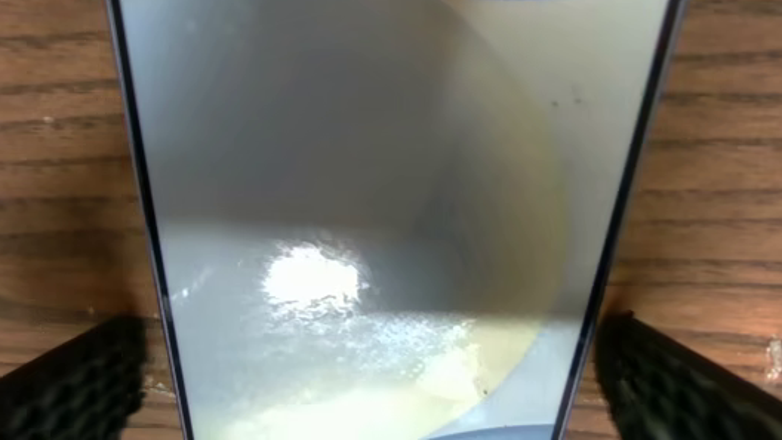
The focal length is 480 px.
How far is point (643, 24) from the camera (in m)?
0.070
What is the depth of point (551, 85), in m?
0.073
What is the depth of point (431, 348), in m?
0.093
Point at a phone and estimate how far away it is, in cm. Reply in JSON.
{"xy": [393, 61], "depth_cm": 7.1}
